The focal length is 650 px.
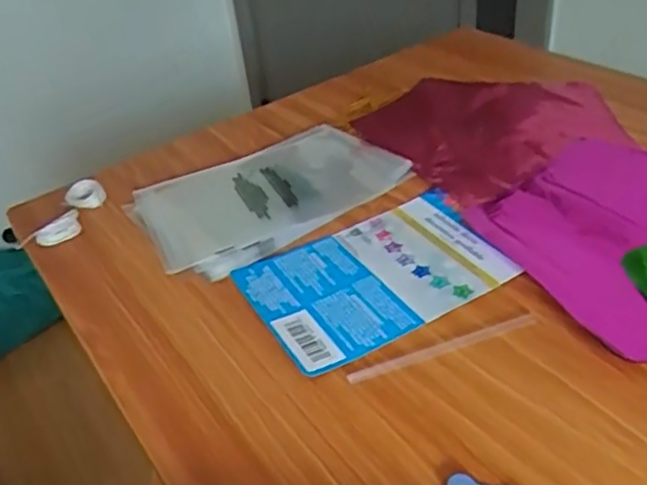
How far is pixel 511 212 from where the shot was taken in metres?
0.48

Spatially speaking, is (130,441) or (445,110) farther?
(130,441)

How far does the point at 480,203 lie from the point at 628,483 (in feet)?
0.79

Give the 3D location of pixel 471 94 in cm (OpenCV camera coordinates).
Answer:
(15.0, -15.1, 66.1)

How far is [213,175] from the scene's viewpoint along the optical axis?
1.837ft

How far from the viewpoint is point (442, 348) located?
37.8 centimetres

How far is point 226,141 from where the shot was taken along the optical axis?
65.7 centimetres

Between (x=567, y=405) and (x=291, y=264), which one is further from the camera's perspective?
(x=291, y=264)

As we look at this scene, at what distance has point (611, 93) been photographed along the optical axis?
2.047 ft

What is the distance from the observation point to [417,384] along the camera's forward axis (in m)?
0.36

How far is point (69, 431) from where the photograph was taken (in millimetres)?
1633

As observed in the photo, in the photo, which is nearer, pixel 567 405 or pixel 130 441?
pixel 567 405

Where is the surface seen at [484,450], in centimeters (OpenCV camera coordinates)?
(8.0, 10.3, 32.2)

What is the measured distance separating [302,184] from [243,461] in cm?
26.0

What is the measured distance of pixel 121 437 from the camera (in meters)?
1.67

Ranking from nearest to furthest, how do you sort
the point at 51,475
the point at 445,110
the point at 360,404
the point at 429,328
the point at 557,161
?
the point at 360,404 < the point at 429,328 < the point at 557,161 < the point at 445,110 < the point at 51,475

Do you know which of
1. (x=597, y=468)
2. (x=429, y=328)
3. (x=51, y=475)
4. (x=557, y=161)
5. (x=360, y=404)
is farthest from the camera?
(x=51, y=475)

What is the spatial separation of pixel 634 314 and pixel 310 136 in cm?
32.1

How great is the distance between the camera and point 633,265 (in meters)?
0.42

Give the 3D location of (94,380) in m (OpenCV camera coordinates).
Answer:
(-0.589, 0.355, 1.653)

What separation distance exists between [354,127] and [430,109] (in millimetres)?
92

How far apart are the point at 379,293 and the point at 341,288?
1.02 inches

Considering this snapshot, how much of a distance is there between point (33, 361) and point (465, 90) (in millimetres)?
1356
